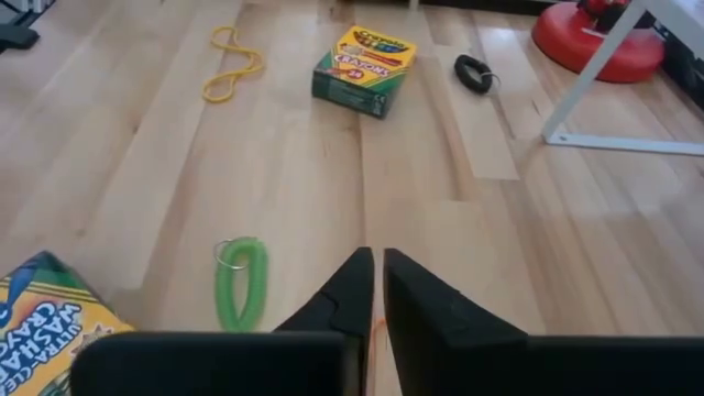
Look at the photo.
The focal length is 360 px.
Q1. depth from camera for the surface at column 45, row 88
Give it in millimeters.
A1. 308 mm.

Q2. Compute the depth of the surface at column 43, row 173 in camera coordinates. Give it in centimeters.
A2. 25.5 cm.

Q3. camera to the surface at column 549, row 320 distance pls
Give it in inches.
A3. 8.9 in.

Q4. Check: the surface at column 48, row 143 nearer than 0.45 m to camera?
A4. Yes.

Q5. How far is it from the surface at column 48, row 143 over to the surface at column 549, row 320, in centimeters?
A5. 38.3 cm.

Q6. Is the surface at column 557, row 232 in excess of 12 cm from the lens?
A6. Yes.

